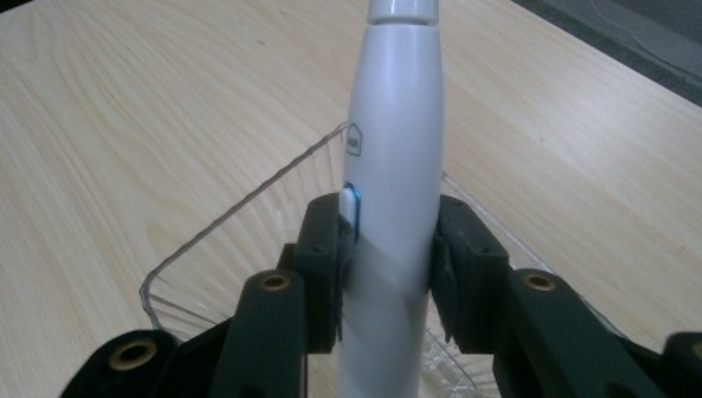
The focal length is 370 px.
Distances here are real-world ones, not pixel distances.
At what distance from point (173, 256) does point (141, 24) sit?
224mm

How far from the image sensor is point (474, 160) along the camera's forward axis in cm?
24.9

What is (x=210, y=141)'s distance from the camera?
0.835ft

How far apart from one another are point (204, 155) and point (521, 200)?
213 millimetres

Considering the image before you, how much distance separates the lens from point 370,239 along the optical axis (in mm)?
84

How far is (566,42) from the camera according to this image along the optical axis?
0.306 metres

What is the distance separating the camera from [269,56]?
0.295 metres

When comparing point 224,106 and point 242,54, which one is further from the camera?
point 242,54

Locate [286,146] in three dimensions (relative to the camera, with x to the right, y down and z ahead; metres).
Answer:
(-0.045, -0.036, 0.253)

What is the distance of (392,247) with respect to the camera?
0.084 metres

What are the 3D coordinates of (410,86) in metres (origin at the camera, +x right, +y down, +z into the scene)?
(0.013, -0.024, 0.077)

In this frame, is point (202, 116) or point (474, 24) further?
point (474, 24)

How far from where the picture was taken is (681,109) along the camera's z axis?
271mm

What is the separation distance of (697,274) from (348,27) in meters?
0.297

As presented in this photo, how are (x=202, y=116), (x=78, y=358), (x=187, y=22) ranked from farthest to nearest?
(x=187, y=22) → (x=202, y=116) → (x=78, y=358)

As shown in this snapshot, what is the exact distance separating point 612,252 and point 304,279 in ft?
0.727

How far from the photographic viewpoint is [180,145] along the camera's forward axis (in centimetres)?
25.3

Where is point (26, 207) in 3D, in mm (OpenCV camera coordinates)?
(-208, 5, 231)

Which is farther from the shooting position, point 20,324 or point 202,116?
point 202,116

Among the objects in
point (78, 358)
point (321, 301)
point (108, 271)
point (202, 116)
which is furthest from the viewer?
point (202, 116)

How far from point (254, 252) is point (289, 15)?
21.8cm

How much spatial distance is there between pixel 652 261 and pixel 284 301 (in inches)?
9.63

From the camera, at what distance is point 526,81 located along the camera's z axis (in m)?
0.284
